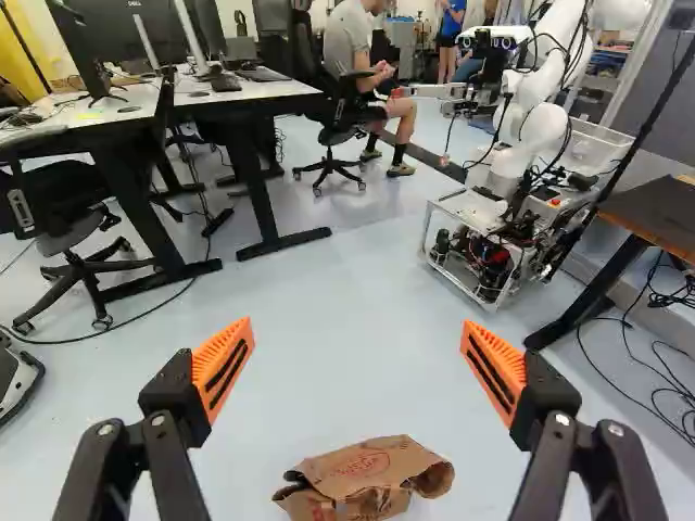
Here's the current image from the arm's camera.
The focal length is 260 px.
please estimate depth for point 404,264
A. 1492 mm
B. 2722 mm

A.

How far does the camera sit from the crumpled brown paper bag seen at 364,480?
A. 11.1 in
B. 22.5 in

B.

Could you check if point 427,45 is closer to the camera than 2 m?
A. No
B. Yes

A.

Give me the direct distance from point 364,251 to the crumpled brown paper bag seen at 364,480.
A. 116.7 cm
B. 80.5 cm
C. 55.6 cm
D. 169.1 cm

A.

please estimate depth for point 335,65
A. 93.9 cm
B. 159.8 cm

B.

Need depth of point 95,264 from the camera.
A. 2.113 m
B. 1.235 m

B.

